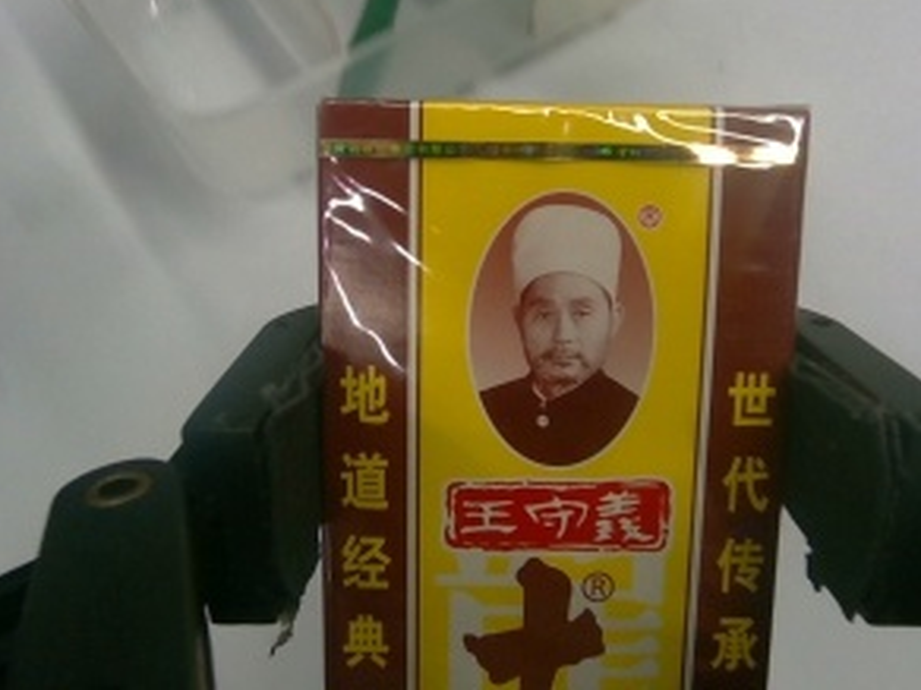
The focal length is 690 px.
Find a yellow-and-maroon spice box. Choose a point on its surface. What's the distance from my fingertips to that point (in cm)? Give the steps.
Where the fingertips would meet: pixel (538, 363), depth ≈ 11.2 cm
Yellow-and-maroon spice box: pixel (559, 408), depth ≈ 8.4 cm
Ahead = object depth - fingertip depth = 8.4 - 11.2 = -2.8 cm
Right of the fingertips ≈ 0.0 cm
Down from the fingertips ≈ 0.3 cm
Total distance = sqrt(ahead^2 + right^2 + down^2) = sqrt((-2.8)^2 + 0.0^2 + 0.3^2) = 2.8 cm
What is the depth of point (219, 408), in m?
0.07
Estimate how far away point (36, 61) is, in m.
0.30
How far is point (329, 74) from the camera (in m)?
0.22
